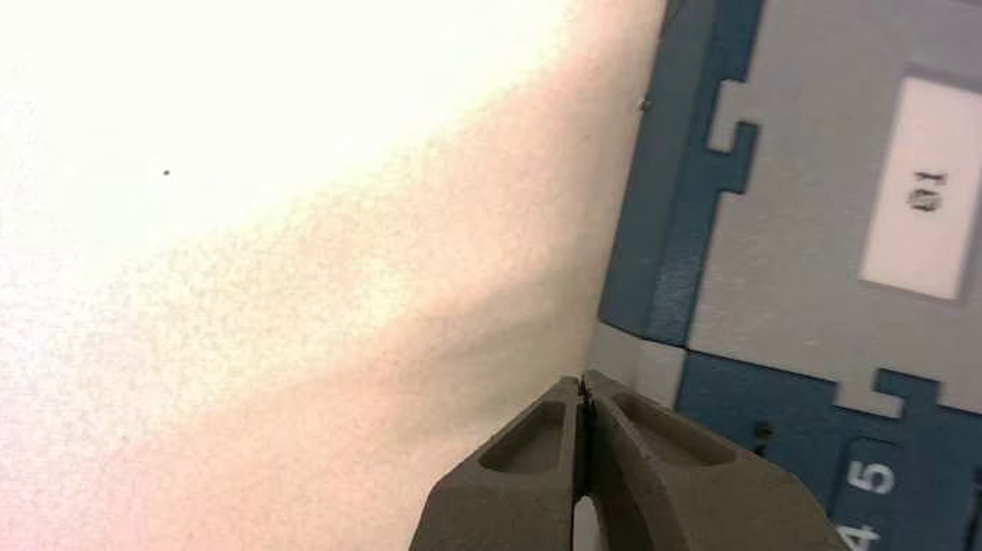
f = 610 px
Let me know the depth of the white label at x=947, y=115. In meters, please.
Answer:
0.140 m.
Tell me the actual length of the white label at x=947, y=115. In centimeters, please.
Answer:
4.8 cm.
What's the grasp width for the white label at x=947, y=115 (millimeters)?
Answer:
24 mm.
